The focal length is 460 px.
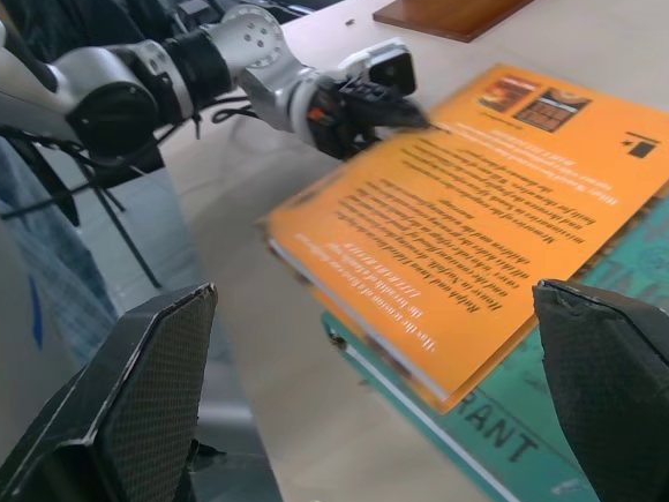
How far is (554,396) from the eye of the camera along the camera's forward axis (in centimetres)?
9.2

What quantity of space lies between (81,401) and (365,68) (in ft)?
1.198

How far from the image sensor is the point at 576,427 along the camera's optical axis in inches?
3.23

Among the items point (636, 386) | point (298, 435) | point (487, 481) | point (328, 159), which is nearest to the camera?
point (636, 386)

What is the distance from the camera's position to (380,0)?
26.76 inches

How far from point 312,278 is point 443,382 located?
0.100 meters

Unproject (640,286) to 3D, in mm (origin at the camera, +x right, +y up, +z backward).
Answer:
(168, -20, -248)

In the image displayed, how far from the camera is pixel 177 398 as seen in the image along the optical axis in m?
0.078

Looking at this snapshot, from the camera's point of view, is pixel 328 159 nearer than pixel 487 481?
No

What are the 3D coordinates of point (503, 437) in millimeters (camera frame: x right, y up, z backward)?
(80, -88, -214)

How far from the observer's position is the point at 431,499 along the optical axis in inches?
8.94

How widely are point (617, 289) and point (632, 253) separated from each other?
28 millimetres

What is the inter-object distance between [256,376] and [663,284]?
0.244 metres

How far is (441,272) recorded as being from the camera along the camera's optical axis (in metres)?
0.248

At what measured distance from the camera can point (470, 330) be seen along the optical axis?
22.1 cm

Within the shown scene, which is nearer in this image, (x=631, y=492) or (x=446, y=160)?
(x=631, y=492)

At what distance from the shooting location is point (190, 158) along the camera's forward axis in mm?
494

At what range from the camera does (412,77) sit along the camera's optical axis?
1.315ft

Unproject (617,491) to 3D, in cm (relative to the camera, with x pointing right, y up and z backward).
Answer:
(4.4, -3.8, -7.0)

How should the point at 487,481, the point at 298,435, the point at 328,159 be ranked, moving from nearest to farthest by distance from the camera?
the point at 487,481, the point at 298,435, the point at 328,159

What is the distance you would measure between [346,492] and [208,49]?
350 mm

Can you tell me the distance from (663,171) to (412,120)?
0.158 m
